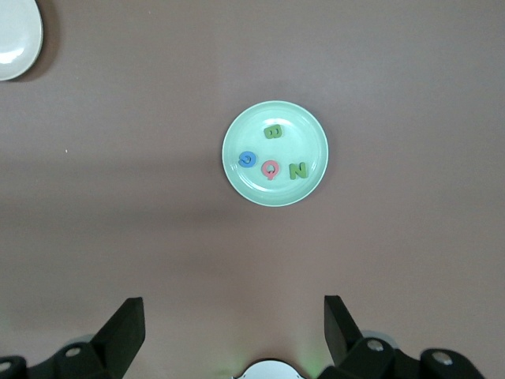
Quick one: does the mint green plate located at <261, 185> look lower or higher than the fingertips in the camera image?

higher

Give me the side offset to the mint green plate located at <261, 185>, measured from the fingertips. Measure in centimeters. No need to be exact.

right 3 cm

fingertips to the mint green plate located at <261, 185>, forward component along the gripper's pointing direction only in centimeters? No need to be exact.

45 cm

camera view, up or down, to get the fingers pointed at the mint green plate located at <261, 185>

up

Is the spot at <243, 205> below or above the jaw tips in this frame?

above

